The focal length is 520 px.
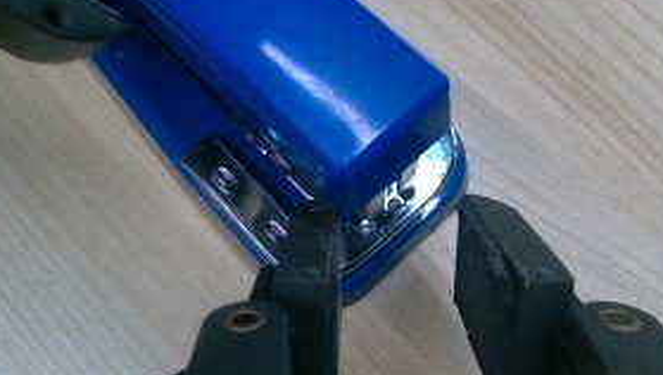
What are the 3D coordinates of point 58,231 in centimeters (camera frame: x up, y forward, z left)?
(-1.1, 13.5, 6.9)

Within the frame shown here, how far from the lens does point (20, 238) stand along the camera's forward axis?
135mm

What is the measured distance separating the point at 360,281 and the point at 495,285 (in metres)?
0.028

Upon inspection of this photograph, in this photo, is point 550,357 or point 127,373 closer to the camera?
point 550,357

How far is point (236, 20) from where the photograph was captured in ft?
0.254

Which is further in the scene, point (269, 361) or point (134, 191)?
point (134, 191)

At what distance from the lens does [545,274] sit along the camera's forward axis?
66 millimetres

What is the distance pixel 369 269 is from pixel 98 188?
0.082m

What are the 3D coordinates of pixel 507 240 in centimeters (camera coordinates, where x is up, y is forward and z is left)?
(-0.8, 7.6, -2.6)

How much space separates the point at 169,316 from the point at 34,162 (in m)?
0.057

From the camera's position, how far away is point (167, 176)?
13.8 centimetres

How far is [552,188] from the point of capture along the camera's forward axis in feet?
0.427

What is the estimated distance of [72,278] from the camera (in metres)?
0.131

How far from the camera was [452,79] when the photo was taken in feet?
0.465

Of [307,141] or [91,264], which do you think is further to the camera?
[91,264]

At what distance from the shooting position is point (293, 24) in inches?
2.89

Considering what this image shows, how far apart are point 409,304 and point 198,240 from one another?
55 mm

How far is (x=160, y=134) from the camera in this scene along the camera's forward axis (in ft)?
0.424

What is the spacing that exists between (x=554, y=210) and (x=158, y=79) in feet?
0.345

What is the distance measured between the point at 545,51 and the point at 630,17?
2.8cm

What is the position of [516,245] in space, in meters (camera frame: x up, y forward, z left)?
(-0.009, 0.074, -0.027)
